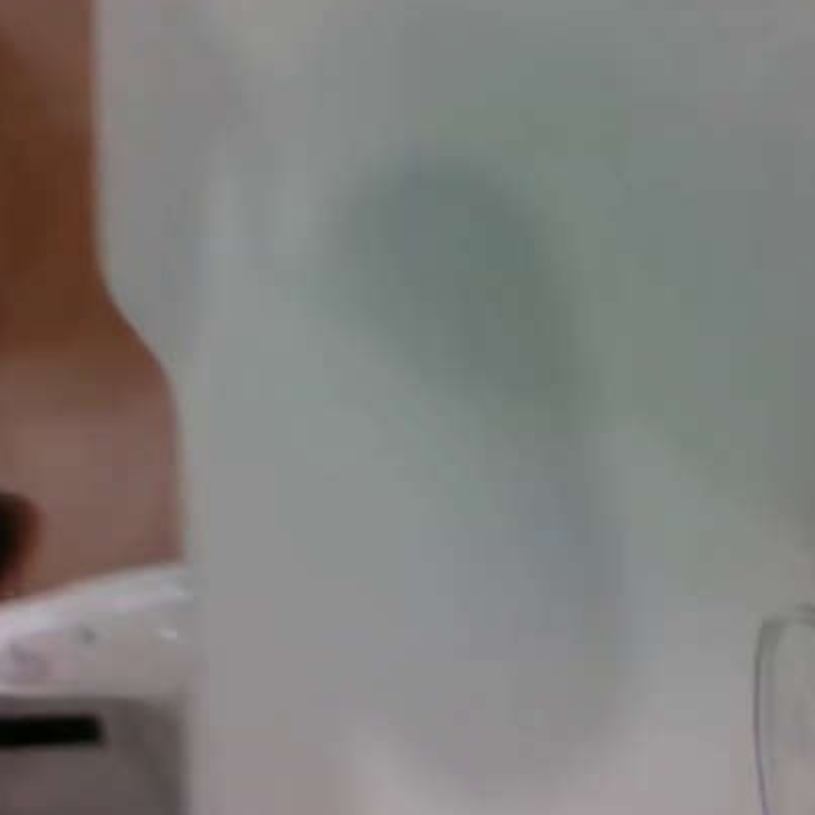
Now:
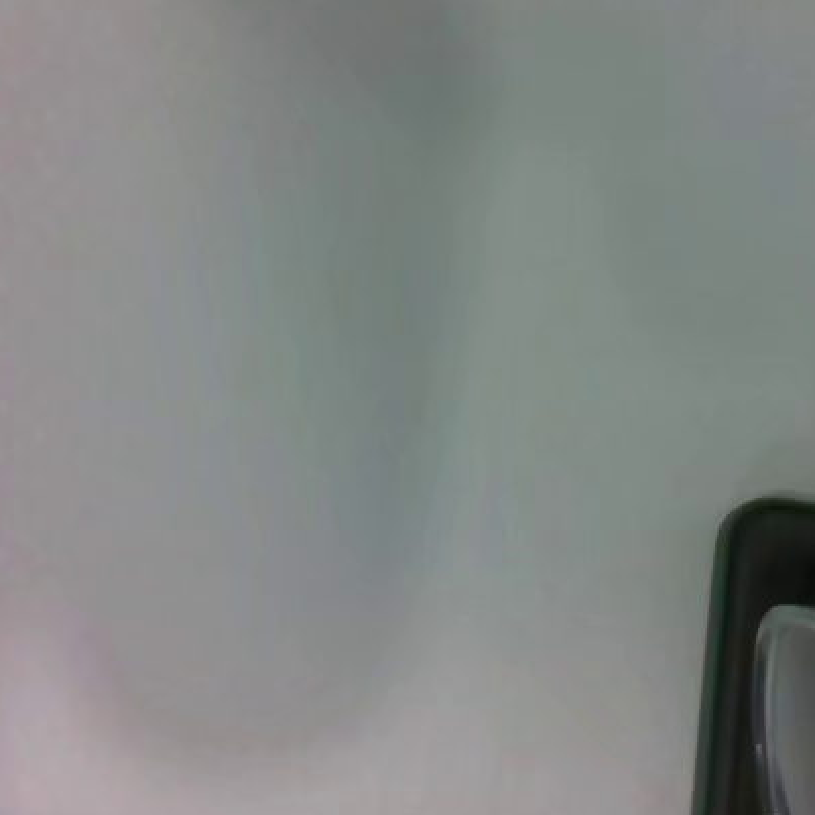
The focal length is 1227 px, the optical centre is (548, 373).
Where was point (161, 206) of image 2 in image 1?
[387, 403]
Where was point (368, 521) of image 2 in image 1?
[596, 570]
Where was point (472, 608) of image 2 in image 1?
[691, 608]
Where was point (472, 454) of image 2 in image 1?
[653, 496]
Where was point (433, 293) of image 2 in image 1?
[587, 394]
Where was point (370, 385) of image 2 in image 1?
[565, 473]
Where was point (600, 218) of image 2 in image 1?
[686, 298]
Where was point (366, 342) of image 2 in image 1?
[552, 444]
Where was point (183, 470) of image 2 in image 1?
[458, 577]
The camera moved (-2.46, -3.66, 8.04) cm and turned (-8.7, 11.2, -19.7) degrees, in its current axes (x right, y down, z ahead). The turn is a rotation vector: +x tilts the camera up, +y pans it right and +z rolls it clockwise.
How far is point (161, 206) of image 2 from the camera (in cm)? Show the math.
In image 1: (387, 403)
Lens distortion: small
With the camera's turn undone = (387, 403) rotated by (8.7, -11.2, 19.7) degrees = (167, 114)
Parallax in y = 114 − 206 = -92 px
Pixels from centre = 114 − 373 = -259 px
Depth = (focal length × move down − pixels from centre × move ahead) ÷ parallax = (1227 × (-3.66) − (-259) × 8.04) ÷ (-92) = (-4490.82 − (-2082.36)) ÷ (-92) = -2408.46 ÷ (-92) = 26.2 cm
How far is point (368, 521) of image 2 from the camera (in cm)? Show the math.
In image 1: (596, 570)
Lens distortion: small
With the camera's turn undone = (596, 570) rotated by (8.7, -11.2, 19.7) degrees = (322, 350)
Parallax in y = 350 − 521 = -171 px
Pixels from centre = 350 − 373 = -23 px
Depth = (focal length × move down − pixels from centre × move ahead) ÷ parallax = (1227 × (-3.66) − (-23) × 8.04) ÷ (-171) = (-4490.82 − (-184.92)) ÷ (-171) = -4305.9 ÷ (-171) = 25.2 cm
